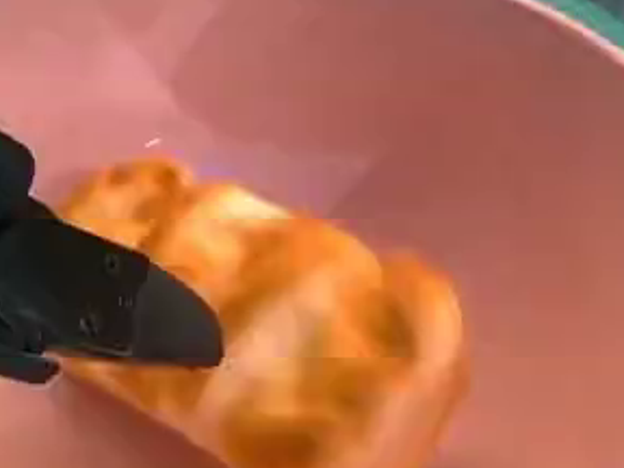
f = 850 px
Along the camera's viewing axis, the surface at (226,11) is 0.253 m out.
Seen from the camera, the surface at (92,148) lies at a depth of 0.245 m.
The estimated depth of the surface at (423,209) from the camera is 0.251 m.
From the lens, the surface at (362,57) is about 0.254 m away.
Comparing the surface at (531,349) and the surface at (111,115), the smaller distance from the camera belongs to the surface at (531,349).
